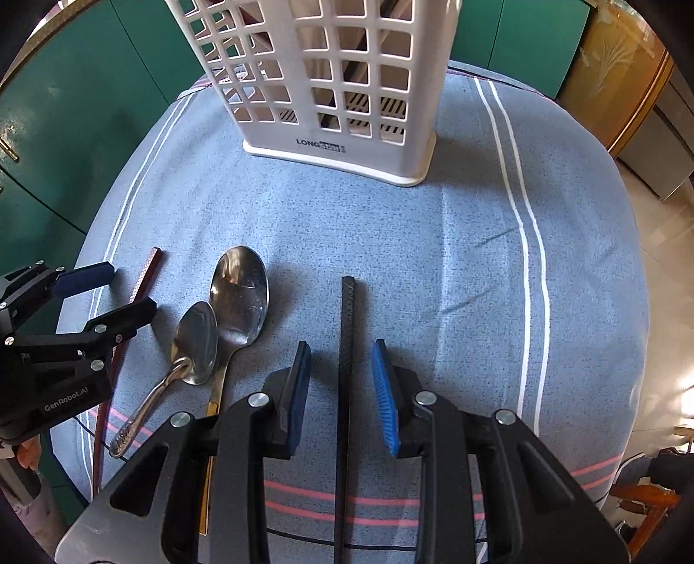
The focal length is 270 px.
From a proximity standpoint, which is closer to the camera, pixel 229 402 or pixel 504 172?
pixel 229 402

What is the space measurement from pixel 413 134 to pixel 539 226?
0.332 ft

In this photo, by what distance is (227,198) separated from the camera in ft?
0.54

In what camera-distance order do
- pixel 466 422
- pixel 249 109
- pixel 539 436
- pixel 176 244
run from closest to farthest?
pixel 466 422, pixel 539 436, pixel 249 109, pixel 176 244

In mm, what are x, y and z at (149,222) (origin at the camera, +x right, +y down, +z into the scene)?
(-153, -46, 165)

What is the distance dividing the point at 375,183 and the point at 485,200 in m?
0.07

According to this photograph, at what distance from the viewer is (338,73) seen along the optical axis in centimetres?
9.2

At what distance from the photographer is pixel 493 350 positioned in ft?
0.40

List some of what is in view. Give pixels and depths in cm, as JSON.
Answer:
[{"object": "white slotted utensil basket", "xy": [330, 74], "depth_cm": 9.6}, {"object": "smaller spoon", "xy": [195, 343], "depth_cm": 12.1}, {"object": "black chopstick", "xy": [347, 313], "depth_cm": 13.4}, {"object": "large spoon", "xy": [239, 291], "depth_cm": 12.5}]

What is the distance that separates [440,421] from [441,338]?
0.06m

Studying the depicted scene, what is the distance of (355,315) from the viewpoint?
5.25 inches

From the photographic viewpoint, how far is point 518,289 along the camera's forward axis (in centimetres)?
12.8

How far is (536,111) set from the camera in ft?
0.51

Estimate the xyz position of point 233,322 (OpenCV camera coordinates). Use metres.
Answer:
(-0.055, 0.020, 0.125)

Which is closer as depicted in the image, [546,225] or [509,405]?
[509,405]

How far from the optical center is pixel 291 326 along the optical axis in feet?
0.44

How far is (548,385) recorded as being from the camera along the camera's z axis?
4.31 inches

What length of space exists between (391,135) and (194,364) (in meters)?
0.16
